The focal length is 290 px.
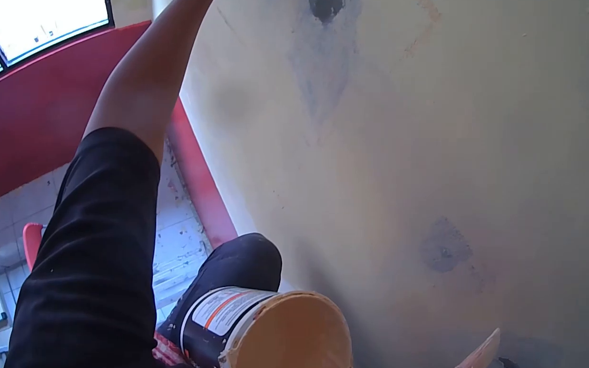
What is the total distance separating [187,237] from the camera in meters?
2.275

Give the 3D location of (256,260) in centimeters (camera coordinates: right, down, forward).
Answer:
(-6.6, 13.8, 51.1)

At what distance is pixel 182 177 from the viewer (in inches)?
96.26

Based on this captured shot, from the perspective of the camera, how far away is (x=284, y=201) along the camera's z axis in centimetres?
60.7

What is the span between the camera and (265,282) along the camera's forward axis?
519 mm

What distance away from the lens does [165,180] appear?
2466mm

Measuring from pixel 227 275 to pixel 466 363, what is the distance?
0.393 metres

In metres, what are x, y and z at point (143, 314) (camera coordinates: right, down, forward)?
(-0.105, 0.092, 0.171)

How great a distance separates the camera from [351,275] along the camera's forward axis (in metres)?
0.461

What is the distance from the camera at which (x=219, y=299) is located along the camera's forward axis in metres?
0.372

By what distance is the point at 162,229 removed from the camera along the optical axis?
7.483 feet

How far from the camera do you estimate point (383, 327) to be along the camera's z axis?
0.413 m

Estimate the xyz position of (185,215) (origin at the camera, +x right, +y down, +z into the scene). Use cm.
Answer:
(-90.4, 26.2, 231.4)
